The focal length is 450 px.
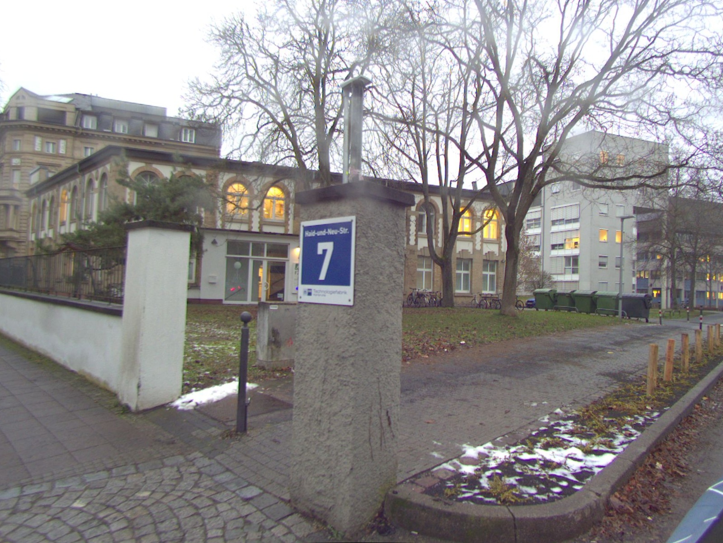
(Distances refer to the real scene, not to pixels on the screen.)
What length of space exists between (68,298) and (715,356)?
1184 cm

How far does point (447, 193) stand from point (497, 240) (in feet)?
28.4

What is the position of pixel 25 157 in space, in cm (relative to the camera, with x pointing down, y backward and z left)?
(-1101, -4501, 3358)

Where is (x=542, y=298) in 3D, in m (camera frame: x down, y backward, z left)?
(1.64, -28.00, -11.38)

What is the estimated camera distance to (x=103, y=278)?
6.23 meters

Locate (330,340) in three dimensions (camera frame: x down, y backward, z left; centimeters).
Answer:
(136, -928, 62)

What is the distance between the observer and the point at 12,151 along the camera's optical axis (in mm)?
45283

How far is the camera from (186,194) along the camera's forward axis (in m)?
17.7

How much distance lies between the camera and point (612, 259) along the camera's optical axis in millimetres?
53449

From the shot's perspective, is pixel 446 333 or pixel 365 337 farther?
pixel 446 333

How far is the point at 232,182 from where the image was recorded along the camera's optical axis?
84.2 ft

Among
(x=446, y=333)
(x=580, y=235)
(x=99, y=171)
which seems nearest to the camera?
(x=446, y=333)

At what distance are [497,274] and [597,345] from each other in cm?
2161

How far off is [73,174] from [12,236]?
22347 millimetres

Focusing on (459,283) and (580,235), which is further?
(580,235)

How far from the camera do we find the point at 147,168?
78.9ft

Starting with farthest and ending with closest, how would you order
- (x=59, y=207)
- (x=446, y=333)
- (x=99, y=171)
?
1. (x=59, y=207)
2. (x=99, y=171)
3. (x=446, y=333)

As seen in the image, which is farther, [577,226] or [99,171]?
[577,226]

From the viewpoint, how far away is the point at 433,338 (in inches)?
403

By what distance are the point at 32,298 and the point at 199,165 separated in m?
17.8

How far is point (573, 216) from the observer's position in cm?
5527

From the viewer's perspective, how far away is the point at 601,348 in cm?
970

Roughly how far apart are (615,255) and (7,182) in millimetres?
67031
